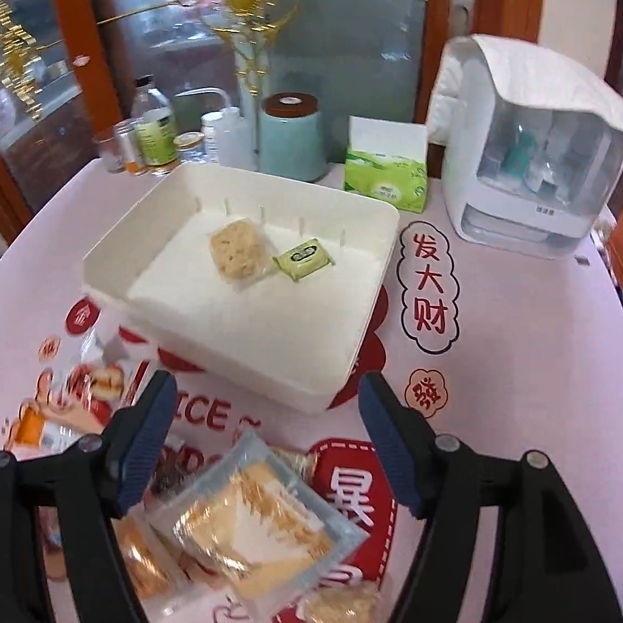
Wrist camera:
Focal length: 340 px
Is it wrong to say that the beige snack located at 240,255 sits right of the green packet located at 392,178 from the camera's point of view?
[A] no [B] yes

[B]

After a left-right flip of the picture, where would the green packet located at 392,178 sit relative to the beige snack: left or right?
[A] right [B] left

[B]

